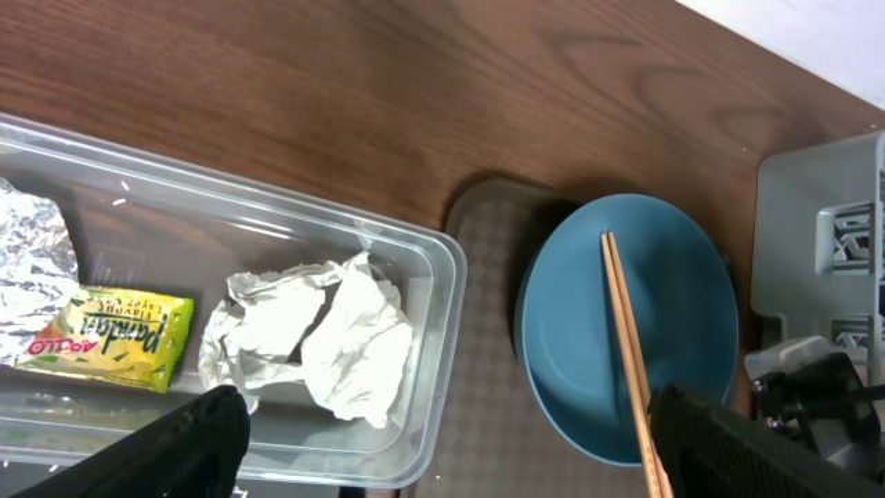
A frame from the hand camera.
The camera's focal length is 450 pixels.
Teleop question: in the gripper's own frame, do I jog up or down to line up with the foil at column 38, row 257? Down.
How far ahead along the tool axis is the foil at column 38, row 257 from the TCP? ~5.9 inches.
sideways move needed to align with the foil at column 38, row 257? Left: 9.0 inches.
